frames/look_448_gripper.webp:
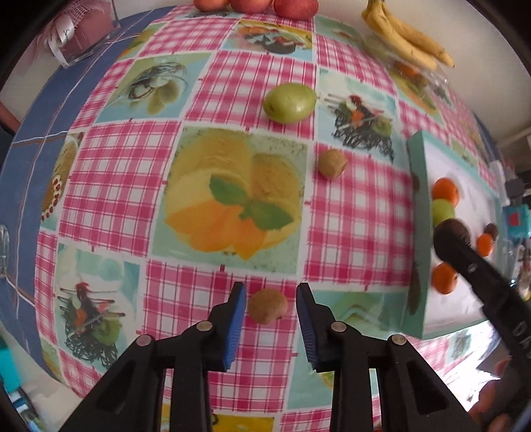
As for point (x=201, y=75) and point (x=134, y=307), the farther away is point (x=201, y=75).
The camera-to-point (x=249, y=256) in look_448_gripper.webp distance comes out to 150 millimetres.
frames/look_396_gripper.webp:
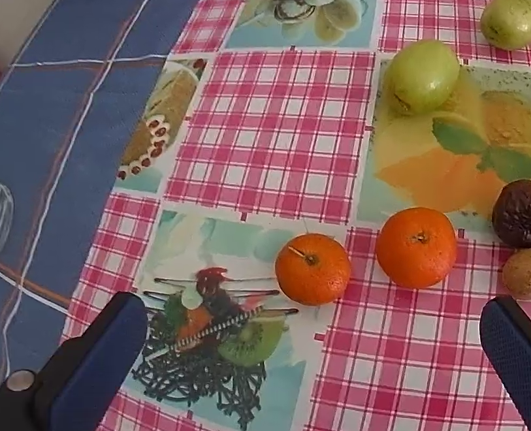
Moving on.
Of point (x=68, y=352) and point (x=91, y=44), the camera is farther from point (x=91, y=44).
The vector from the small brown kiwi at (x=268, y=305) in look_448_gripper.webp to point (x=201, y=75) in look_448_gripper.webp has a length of 232 millimetres.
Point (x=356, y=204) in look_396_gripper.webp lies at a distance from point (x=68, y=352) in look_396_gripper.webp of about 171 millimetres.
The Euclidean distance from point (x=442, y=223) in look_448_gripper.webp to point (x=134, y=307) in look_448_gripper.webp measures 239 millimetres.
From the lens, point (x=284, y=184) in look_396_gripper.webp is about 235 millimetres away.
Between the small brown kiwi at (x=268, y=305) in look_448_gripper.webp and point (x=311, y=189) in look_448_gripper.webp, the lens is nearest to the small brown kiwi at (x=268, y=305) in look_448_gripper.webp.
